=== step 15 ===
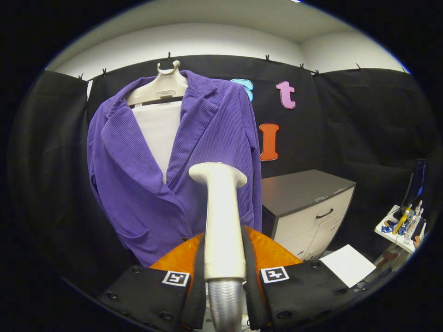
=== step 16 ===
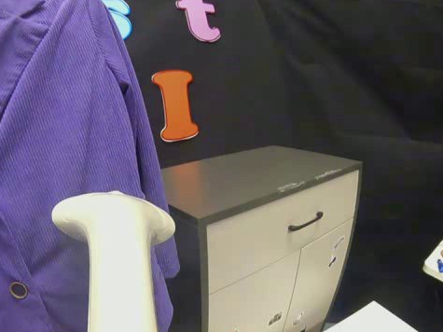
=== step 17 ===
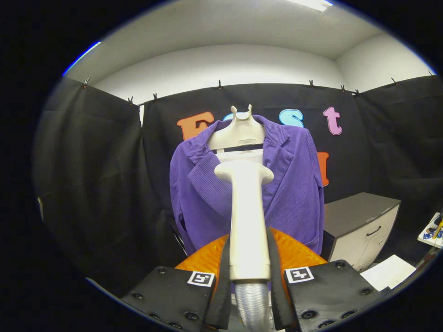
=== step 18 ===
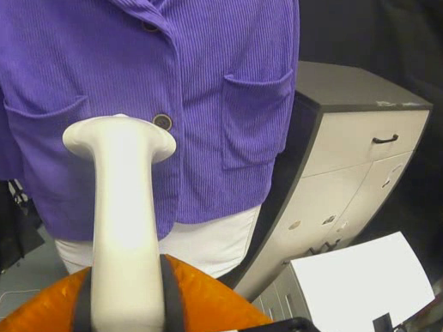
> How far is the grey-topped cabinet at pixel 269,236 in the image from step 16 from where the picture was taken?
I'd estimate 56.1 centimeters.
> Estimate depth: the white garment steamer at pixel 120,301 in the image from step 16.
Around 11.2 centimeters.
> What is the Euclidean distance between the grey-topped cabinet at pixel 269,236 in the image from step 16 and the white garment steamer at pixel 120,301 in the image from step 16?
My estimate is 47.6 centimeters.
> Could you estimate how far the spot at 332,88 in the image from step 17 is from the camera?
The camera is 105.5 centimeters from the spot at 332,88 in the image from step 17.
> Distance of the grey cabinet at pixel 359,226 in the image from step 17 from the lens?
34.4 centimeters from the camera.
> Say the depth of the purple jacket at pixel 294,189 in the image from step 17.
The purple jacket at pixel 294,189 in the image from step 17 sits about 37.6 centimeters away.
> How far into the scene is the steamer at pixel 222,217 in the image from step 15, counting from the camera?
Depth: 11.6 centimeters.
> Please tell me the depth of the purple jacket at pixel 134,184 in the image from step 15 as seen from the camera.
29.5 centimeters, roughly.
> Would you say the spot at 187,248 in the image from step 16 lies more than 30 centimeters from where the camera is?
Yep.
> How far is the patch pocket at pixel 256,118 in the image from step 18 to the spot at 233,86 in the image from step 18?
Roughly 6.4 centimeters in a straight line.
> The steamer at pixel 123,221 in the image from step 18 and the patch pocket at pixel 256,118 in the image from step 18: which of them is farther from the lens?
The patch pocket.
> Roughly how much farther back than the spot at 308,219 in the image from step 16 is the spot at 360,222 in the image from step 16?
Approximately 70.0 centimeters.
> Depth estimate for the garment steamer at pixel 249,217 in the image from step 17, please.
Approximately 11.6 centimeters.
